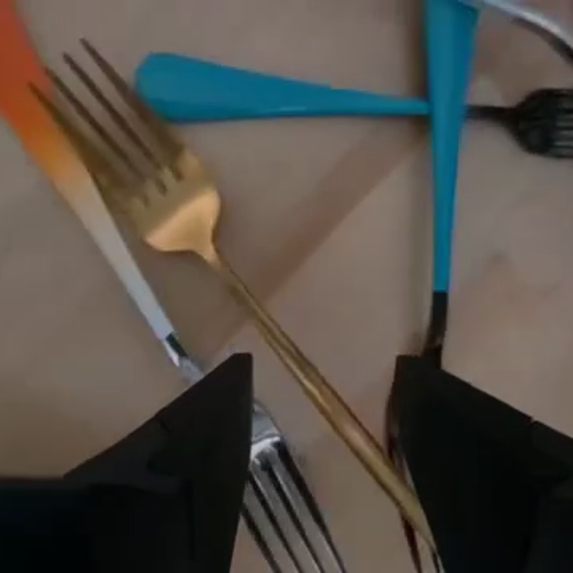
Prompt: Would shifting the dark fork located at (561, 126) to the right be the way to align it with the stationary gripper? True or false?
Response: false

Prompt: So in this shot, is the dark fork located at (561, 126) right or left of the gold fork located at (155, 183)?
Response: right

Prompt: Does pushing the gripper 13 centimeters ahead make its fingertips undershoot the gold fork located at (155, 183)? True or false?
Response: false

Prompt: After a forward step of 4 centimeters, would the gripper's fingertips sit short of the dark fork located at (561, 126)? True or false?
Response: true

